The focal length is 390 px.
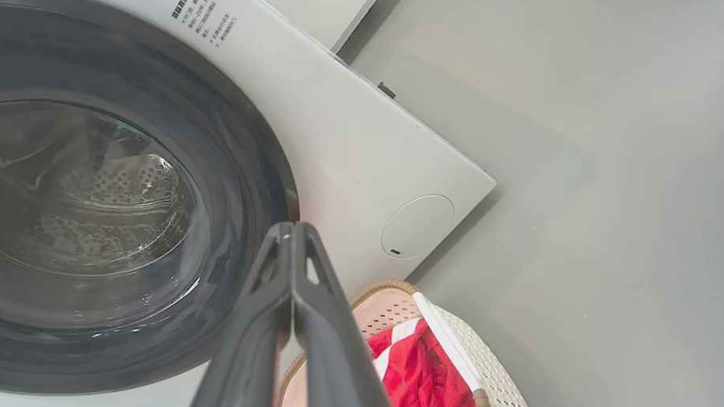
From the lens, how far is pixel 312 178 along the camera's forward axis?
0.436m

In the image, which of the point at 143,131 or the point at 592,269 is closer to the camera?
the point at 143,131

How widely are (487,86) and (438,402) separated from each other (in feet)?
1.665

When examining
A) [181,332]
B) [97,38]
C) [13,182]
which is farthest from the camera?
[181,332]

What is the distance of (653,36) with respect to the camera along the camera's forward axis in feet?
1.729

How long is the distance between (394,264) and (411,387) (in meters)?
0.170

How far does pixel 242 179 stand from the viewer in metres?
0.392

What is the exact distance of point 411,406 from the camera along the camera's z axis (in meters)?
0.432

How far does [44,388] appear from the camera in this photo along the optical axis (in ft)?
1.414

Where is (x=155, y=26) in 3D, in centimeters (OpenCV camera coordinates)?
(-16.3, -14.2, 29.9)

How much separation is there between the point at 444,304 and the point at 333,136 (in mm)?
305

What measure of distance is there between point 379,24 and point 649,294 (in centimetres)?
87.1

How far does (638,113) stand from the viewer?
50.2 cm

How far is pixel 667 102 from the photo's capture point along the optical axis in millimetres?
484

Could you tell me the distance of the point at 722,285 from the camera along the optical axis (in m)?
0.381

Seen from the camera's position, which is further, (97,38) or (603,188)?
(603,188)

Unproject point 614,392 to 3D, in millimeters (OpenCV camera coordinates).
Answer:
(247, 186, 399)
